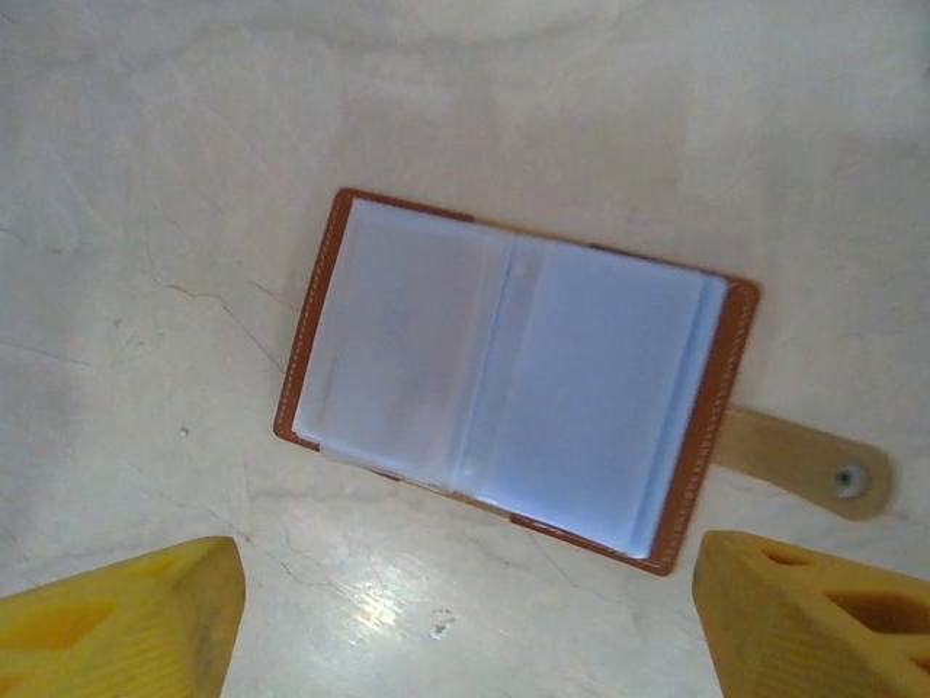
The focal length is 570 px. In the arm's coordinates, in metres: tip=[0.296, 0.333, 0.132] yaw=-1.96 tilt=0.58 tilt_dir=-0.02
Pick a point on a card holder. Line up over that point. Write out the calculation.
Card holder: pixel (509, 378)
Spot straight below the gripper: (539, 473)
Gap right in the image: about -0.010 m
Gap up in the image: about 0.034 m
Image right, in the arm's axes = (cos(yaw), sin(yaw)) = (cos(-1.96), sin(-1.96)) = (-0.379, -0.925)
Image up, in the arm's axes = (-sin(yaw), cos(yaw)) = (0.925, -0.379)
Move = gap right * image right + gap up * image up = -0.010 * (-0.379, -0.925) + 0.034 * (0.925, -0.379) = (0.035, -0.004) m
Target = tip + move = (0.296, 0.333) + (0.035, -0.004) = (0.331, 0.329) m
Length of the move = sqrt(0.035^2 + (-0.004)^2) = 0.035 m
Lined up already (within 0.02 m)? 0.035 >= 0.02, so no
